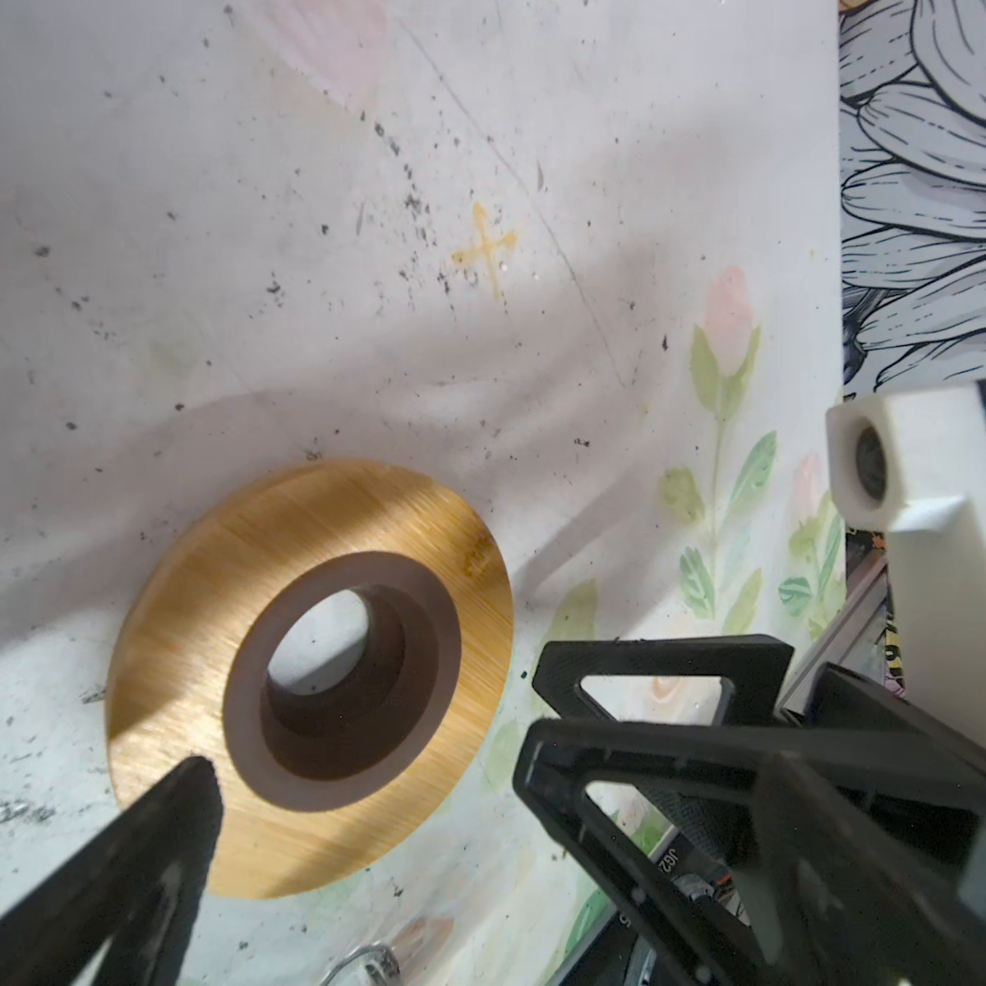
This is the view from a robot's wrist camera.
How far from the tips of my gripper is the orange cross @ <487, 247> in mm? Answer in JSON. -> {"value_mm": 140}
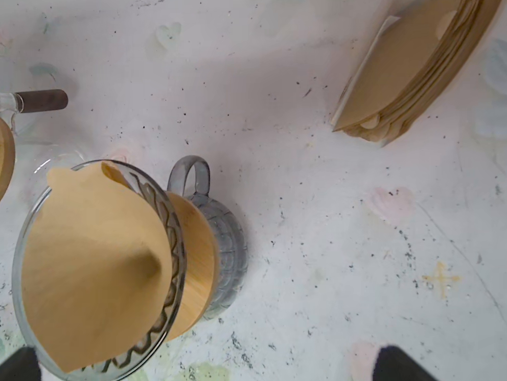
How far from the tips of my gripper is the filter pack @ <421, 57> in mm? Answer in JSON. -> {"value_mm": 253}
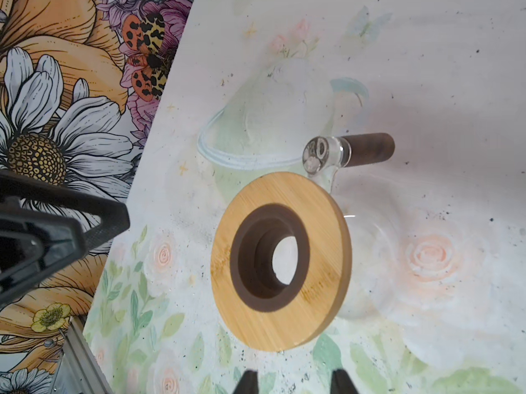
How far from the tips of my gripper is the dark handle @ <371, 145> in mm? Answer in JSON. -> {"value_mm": 166}
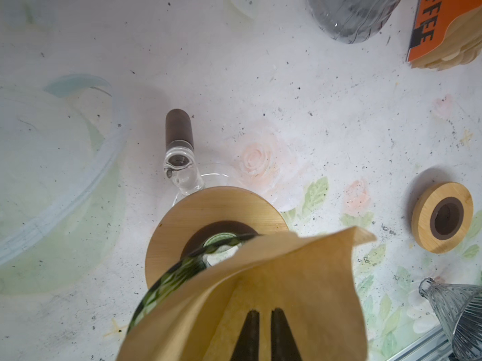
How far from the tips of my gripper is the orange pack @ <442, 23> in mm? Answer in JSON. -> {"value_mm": 346}
